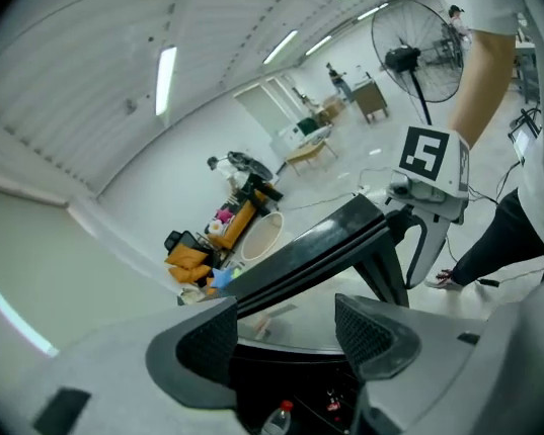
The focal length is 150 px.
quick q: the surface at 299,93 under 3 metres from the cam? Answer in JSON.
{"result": false}

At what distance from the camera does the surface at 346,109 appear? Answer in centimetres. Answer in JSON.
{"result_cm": 421.8}

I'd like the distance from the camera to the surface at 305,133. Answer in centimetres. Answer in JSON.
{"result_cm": 439.5}

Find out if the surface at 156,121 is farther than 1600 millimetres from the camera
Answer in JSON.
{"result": true}

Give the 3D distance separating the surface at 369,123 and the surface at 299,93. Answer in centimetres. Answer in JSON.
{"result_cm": 414.6}

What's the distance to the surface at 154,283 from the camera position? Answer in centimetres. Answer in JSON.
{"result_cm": 163.7}

